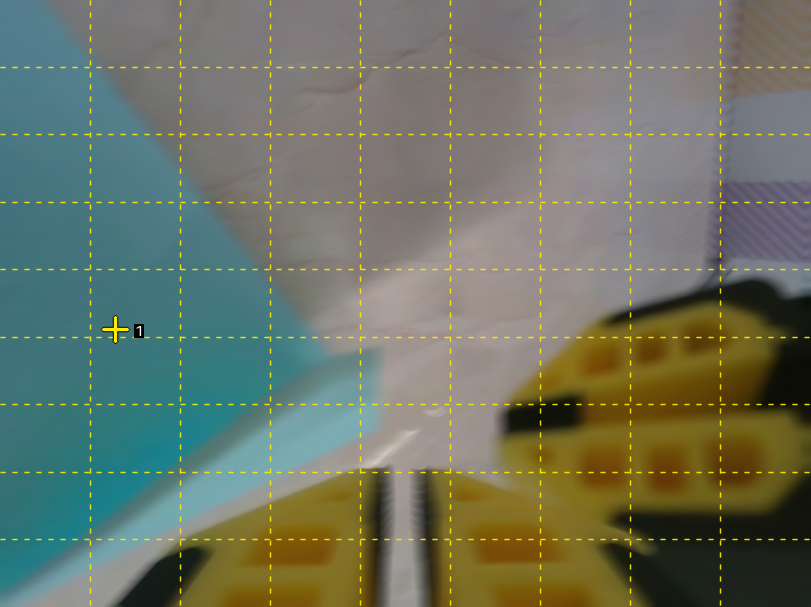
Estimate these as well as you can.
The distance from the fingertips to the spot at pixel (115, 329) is 78 millimeters.
